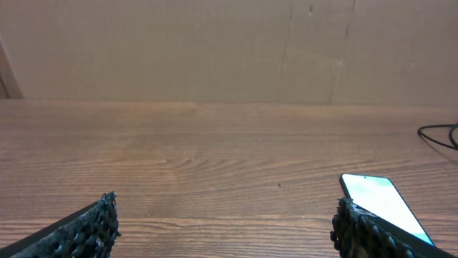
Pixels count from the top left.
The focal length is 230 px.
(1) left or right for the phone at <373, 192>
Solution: For the phone at <373, 192>, it's right.
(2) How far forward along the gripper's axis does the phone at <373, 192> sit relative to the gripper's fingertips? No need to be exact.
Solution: About 19 centimetres, forward only.
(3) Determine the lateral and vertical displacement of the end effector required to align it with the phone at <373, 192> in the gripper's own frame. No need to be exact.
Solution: It's 21 centimetres right and 15 centimetres down.
